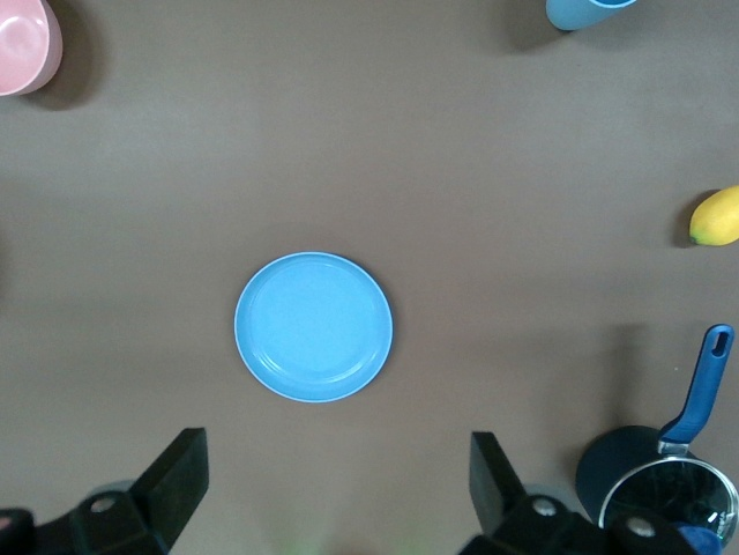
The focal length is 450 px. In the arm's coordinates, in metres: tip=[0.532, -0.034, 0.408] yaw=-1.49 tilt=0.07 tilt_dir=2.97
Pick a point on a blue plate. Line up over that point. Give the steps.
Blue plate: at (314, 318)
Spot straight below the gripper: (366, 266)
Error right in the image ≈ -0.067 m
Error up in the image ≈ -0.065 m
Image right, in the arm's axes = (cos(yaw), sin(yaw)) = (cos(-1.49), sin(-1.49)) = (0.081, -0.997)
Image up, in the arm's axes = (-sin(yaw), cos(yaw)) = (0.997, 0.081)
Move = error right · image right + error up · image up = -0.067 · (0.081, -0.997) + (-0.065) · (0.997, 0.081) = (-0.070, 0.062) m
Goal = tip + move = (0.532, -0.034) + (-0.070, 0.062) = (0.462, 0.028) m
Length of the move = √((-0.070)² + 0.062²) = 0.094 m
Lined up already (within 0.02 m)? 0.094 ≥ 0.02, so no
